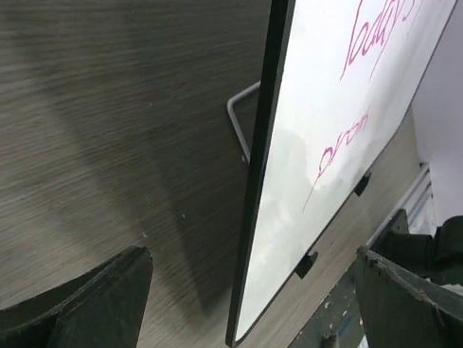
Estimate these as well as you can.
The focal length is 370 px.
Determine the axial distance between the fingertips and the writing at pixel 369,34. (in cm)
Estimated 10.5 cm.
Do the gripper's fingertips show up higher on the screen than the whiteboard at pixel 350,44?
No.
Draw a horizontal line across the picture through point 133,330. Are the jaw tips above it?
Yes.
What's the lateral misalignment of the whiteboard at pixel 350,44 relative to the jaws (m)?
0.045 m right to line up with the whiteboard at pixel 350,44.
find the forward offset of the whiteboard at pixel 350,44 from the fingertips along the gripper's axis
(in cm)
That'd be 8.3 cm.
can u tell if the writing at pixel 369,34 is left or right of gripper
The answer is right.
